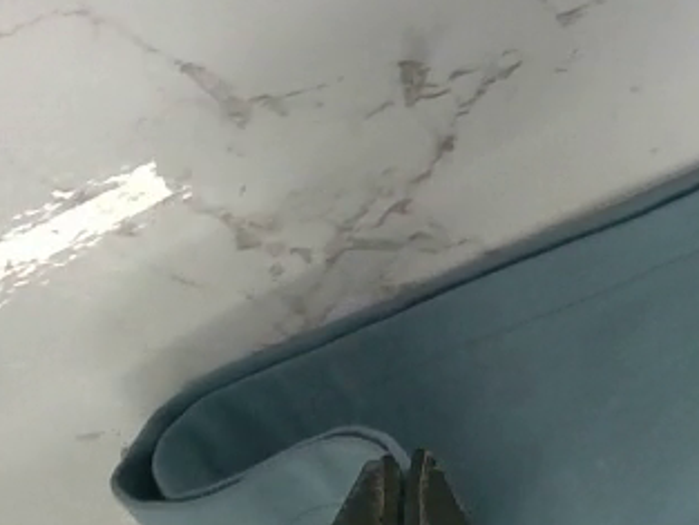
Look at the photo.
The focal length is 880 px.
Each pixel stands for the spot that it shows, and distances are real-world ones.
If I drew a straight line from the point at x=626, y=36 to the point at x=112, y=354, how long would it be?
It's about 12.8 cm.
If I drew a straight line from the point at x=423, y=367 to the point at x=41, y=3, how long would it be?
It's about 11.1 cm.
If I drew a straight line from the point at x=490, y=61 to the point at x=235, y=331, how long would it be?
It's about 8.0 cm.
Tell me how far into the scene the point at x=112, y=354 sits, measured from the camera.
Estimated at 19.7 cm.
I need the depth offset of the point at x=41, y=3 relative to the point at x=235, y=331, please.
Around -3.7 cm, I think.
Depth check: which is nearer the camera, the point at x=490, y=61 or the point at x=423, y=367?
The point at x=490, y=61 is closer to the camera.
